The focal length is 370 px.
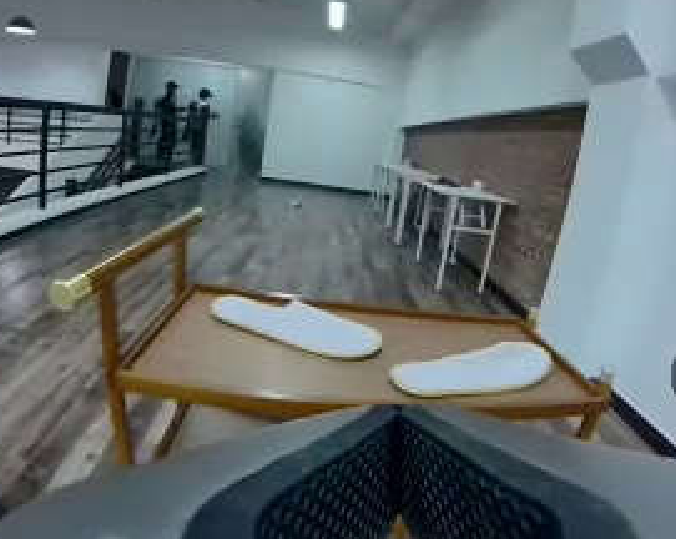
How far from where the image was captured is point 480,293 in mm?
2799

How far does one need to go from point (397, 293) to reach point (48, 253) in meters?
2.44

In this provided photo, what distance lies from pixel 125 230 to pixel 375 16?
4.53 m

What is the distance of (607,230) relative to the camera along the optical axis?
1.39 metres

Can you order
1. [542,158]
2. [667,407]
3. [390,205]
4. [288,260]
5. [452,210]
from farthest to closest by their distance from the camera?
[390,205]
[288,260]
[452,210]
[542,158]
[667,407]

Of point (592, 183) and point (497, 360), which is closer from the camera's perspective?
point (497, 360)

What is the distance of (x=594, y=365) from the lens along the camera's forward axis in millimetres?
1515

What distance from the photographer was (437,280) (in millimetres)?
2788

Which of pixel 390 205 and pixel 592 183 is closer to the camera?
pixel 592 183

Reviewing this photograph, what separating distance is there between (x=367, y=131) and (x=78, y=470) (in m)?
5.45

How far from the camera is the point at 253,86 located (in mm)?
5263

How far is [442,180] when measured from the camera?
3.29 m

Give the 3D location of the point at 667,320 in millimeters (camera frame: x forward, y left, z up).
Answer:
(1218, -1333, -250)

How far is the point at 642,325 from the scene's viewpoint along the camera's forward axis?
1349mm

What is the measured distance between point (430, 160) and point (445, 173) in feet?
2.20

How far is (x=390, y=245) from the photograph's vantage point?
148.34 inches

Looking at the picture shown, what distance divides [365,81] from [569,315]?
15.873 ft

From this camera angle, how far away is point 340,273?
9.367ft

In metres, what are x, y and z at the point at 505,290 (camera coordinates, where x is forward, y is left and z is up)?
(2.634, -1.229, -0.176)

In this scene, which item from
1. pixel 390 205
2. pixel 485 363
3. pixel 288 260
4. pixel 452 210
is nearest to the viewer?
pixel 485 363

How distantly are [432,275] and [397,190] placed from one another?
1893 millimetres

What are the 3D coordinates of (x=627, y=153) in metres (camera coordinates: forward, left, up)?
(1.269, -1.215, 0.472)

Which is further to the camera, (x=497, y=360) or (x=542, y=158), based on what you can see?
(x=542, y=158)
